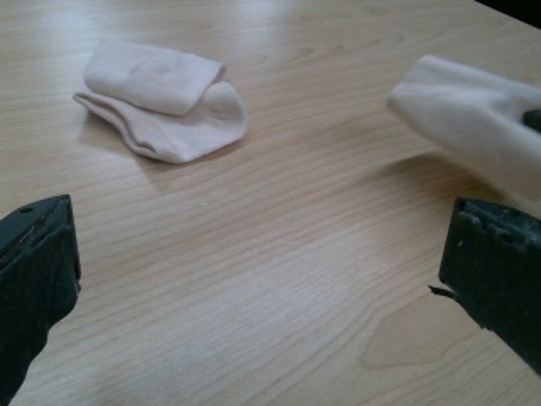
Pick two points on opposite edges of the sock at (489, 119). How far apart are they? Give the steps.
True span ≈ 4.4 cm
Edges: (473, 168), (503, 78)
Span in pixels = sqrt((503 - 473)^2 + (168 - 78)^2) = 95 px
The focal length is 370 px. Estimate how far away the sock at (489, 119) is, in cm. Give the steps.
Depth = focal length * true span / span in pixels = 370 * 4.4 / 95 = 17.1 cm
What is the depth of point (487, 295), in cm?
7.6
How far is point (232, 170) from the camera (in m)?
0.20
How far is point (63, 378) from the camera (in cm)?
12.2
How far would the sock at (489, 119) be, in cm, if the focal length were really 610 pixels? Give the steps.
Depth = focal length * true span / span in pixels = 610 * 4.4 / 95 = 28.3 cm
